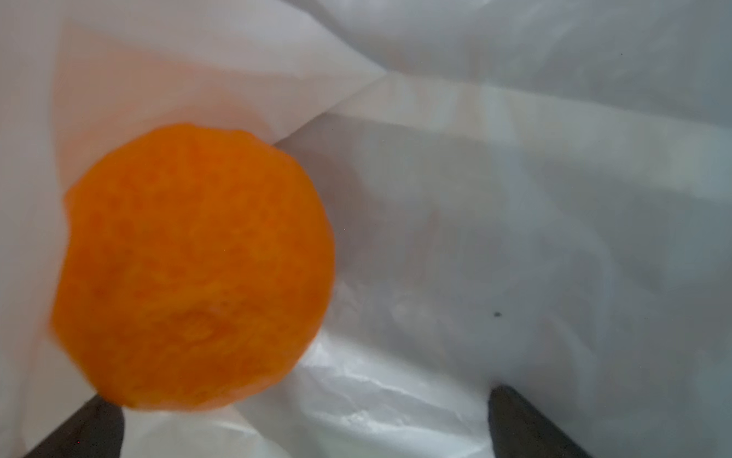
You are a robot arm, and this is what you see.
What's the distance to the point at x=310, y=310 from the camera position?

8.6cm.

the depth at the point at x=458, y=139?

9.0cm.

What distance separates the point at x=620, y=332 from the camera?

9.4cm.

